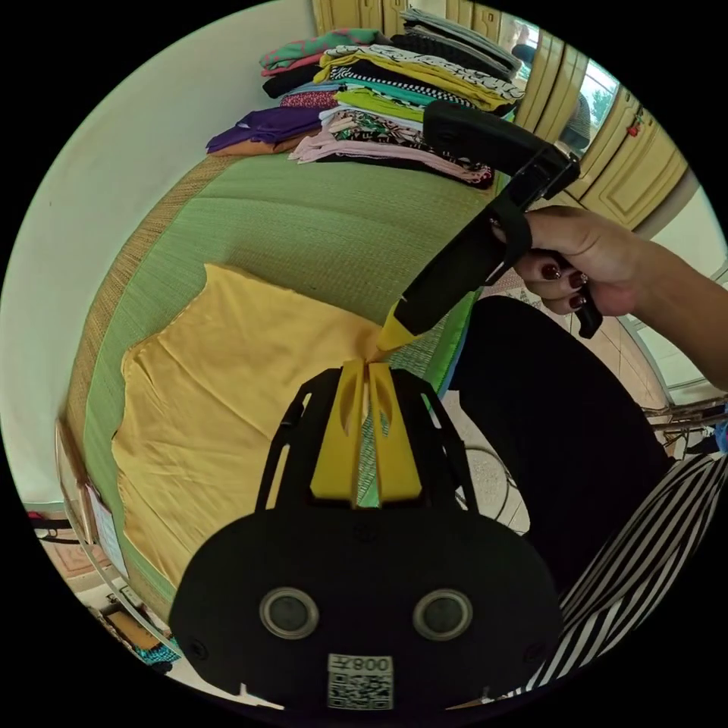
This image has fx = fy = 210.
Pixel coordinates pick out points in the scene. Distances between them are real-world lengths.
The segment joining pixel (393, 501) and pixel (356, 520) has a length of 0.016 metres.
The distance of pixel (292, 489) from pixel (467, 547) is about 0.057 metres.
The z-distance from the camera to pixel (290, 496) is 0.061 metres.
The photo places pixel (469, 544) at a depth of 0.042 metres.
